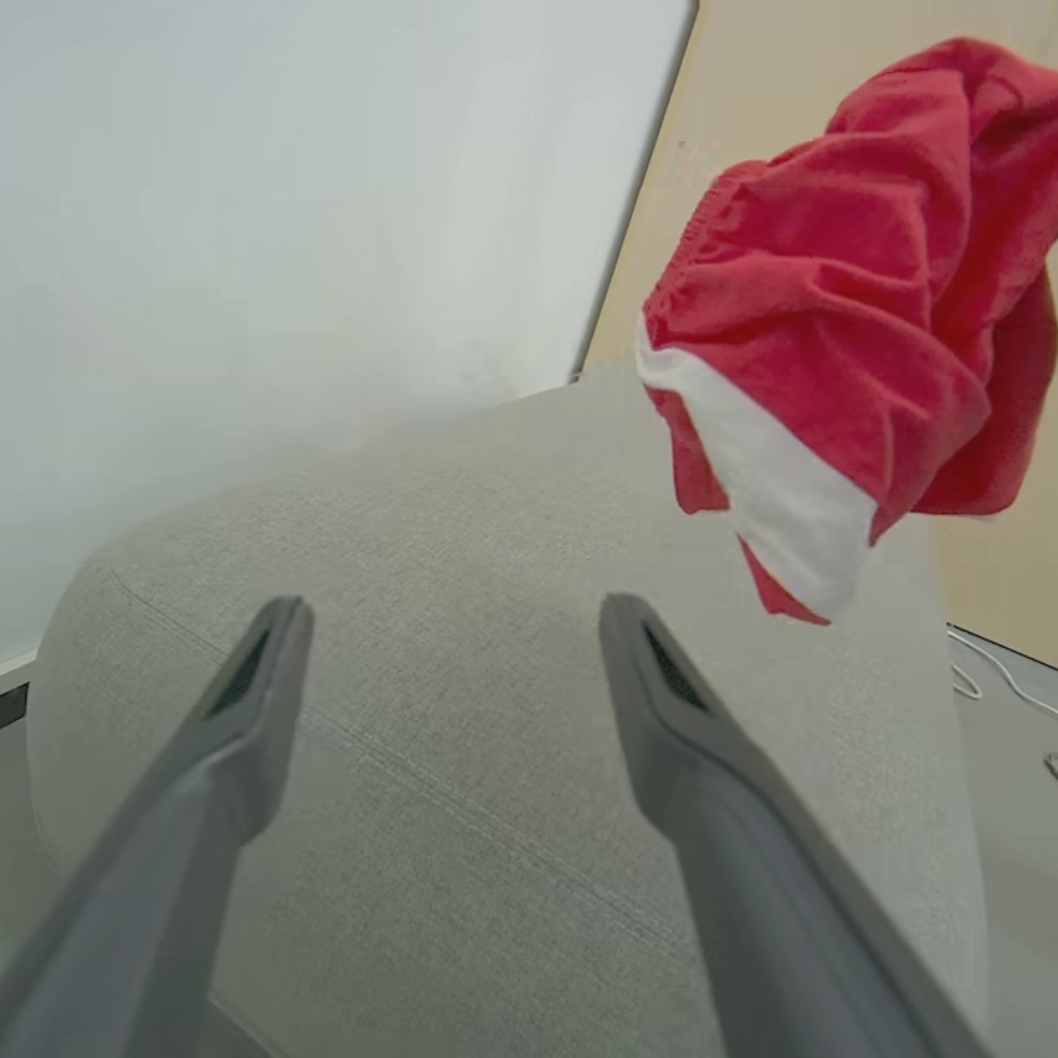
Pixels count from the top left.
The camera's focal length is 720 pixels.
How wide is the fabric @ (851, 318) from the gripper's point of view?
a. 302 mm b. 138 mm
b.

